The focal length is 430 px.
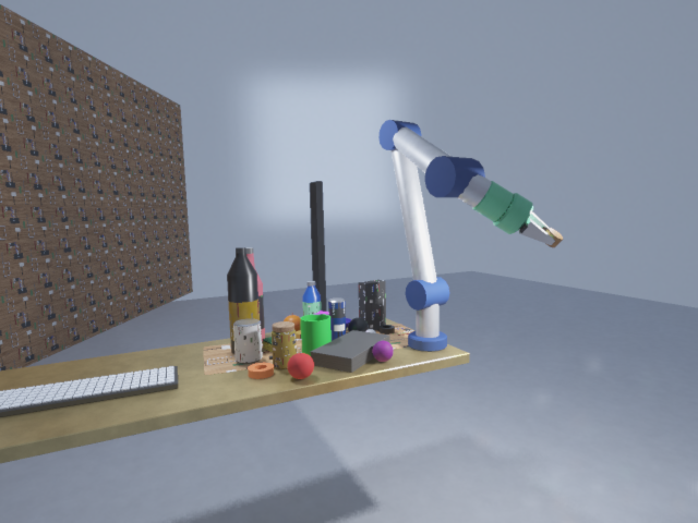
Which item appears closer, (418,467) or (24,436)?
(24,436)

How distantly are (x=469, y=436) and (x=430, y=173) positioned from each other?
4.899ft

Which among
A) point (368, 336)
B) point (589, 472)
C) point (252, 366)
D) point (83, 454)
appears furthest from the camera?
point (83, 454)

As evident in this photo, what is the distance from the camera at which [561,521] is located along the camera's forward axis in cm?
143.2

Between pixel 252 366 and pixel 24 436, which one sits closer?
pixel 24 436

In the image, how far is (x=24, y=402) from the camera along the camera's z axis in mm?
924

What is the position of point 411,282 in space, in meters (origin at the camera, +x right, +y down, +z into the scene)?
(0.184, 0.062, 1.259)

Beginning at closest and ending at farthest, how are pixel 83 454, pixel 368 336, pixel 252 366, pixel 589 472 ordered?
pixel 252 366 → pixel 368 336 → pixel 589 472 → pixel 83 454

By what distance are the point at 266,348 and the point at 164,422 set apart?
0.430 metres

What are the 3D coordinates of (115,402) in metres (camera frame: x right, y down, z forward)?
(-0.519, 0.313, 0.953)

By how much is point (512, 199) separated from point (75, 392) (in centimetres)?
105.5

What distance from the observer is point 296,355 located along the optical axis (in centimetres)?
105.7

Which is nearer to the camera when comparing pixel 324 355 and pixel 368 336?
pixel 324 355

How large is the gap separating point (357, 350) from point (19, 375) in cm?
89.5

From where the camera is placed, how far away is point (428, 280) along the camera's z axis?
1.247 meters

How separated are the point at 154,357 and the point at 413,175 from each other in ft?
3.043

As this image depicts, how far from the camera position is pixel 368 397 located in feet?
7.968

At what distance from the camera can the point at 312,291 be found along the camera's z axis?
1.483 metres

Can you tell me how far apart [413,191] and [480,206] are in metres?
0.367

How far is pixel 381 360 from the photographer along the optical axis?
1152 millimetres

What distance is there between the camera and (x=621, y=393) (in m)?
2.390

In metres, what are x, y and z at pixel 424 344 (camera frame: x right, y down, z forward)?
(0.218, 0.240, 1.239)

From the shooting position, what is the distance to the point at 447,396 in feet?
7.931
